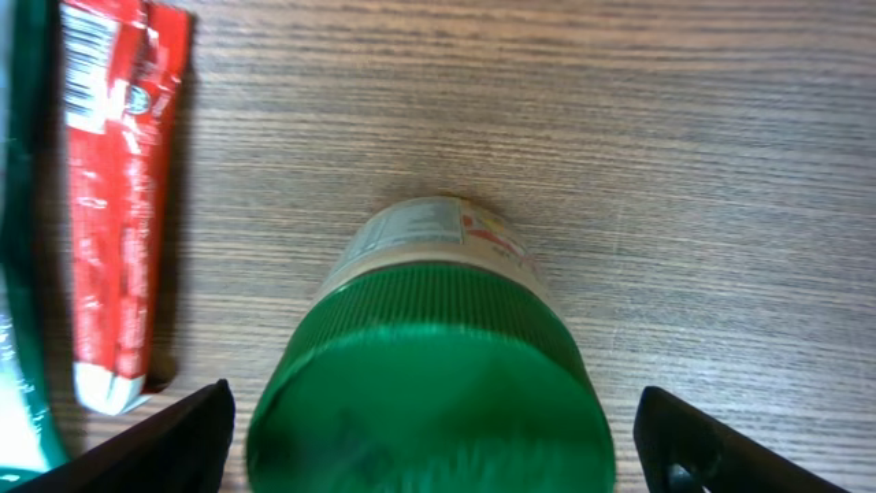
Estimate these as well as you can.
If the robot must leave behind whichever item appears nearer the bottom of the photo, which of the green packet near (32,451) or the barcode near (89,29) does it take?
the barcode
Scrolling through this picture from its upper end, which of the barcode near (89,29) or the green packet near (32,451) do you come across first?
the barcode
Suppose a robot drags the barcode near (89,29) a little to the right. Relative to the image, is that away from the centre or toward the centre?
toward the centre
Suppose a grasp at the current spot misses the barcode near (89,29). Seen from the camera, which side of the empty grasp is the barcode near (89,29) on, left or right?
left
